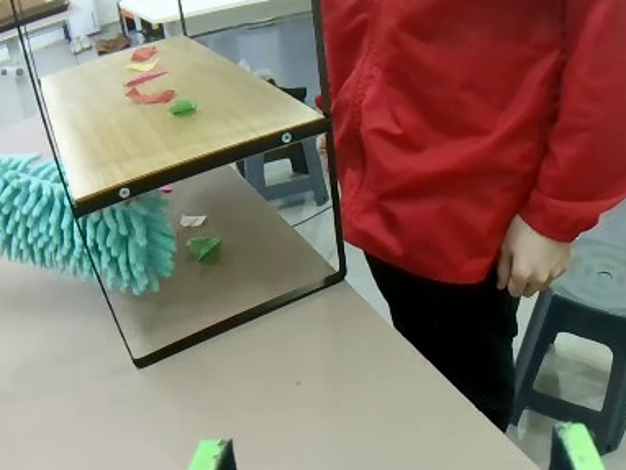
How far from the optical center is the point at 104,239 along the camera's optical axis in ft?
1.58

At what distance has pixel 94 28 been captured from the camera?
17.541 ft

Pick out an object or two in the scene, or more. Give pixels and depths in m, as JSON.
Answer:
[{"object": "person", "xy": [500, 66], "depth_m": 0.518}]

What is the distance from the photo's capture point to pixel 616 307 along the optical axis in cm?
108.6

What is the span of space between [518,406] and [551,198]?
0.96 metres

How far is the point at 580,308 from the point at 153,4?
1.71m

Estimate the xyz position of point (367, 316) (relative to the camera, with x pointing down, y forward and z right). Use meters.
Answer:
(0.071, 0.504, 0.047)

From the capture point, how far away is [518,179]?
0.57 meters

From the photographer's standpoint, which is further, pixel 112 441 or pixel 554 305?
pixel 554 305

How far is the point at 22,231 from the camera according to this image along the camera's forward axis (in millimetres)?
490

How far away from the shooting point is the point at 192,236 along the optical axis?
643 millimetres

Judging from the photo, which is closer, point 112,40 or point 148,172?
point 148,172

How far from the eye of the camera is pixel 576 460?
108 mm

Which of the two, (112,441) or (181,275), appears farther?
(181,275)

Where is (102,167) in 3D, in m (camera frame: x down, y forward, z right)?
(-0.052, 0.428, -0.160)

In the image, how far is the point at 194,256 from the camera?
0.61m

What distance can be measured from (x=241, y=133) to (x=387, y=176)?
0.748ft

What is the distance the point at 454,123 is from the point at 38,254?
0.41 metres
